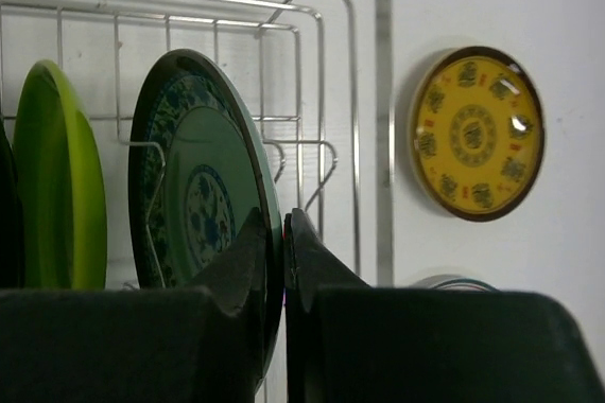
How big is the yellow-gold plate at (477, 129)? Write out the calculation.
Real span: about 15.0 cm
Opposite edges: (477, 47), (477, 221)
Apparent span = 221 - 47 = 174 px
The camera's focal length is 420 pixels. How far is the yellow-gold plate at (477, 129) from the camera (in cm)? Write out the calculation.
Depth = focal length * real span / apparent span = 420 * 15.0 / 174 = 36.2 cm
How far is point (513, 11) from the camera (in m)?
0.396
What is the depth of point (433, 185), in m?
0.349
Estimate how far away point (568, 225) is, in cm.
43.2
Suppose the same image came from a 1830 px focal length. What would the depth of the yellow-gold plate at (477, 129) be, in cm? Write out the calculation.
Depth = focal length * real span / apparent span = 1830 * 15.0 / 174 = 157.8 cm
